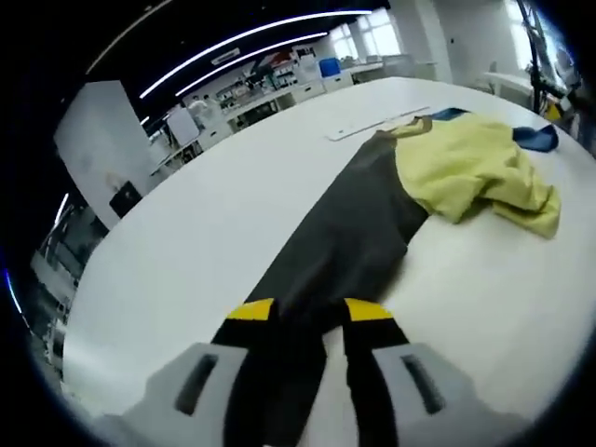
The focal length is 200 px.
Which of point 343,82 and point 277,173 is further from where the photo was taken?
point 343,82

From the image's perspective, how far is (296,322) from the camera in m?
0.141

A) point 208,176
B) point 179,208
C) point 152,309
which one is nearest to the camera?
point 152,309

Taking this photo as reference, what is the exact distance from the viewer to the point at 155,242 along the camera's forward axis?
0.352m

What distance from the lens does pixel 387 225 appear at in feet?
0.587

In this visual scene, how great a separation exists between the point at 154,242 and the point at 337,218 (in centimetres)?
42.1

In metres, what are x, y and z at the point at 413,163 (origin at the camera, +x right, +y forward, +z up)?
(0.146, 0.234, 0.076)

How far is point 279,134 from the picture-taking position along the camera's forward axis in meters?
0.539

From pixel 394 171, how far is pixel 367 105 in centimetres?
39.3

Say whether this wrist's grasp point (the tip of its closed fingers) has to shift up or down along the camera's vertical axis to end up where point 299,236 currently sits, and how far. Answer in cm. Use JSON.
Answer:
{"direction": "up", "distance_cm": 3.2}

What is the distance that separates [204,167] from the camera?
0.610 m

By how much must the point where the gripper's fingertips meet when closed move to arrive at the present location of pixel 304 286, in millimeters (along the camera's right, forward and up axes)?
(1, 35, -6)

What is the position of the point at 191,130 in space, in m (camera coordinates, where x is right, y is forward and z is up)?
(-1.296, 1.771, 0.991)

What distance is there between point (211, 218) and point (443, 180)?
0.357 m

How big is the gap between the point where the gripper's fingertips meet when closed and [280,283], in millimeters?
57

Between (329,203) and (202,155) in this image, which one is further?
(202,155)

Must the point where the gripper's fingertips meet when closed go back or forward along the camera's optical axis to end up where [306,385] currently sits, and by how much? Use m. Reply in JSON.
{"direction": "back", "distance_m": 0.021}

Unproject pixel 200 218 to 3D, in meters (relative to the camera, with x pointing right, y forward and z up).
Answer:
(-0.204, 0.340, 0.001)

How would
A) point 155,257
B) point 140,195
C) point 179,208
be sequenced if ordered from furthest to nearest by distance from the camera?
point 140,195, point 179,208, point 155,257

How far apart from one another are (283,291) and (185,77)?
6.447m

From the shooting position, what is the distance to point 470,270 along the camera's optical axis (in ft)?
0.390

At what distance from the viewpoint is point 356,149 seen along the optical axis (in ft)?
1.048

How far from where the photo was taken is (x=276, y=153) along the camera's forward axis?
0.432 metres

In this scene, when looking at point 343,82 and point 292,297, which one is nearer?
point 292,297

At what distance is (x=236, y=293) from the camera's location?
190 millimetres

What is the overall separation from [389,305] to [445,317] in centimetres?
4.8

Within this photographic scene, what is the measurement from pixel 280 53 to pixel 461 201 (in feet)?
22.094
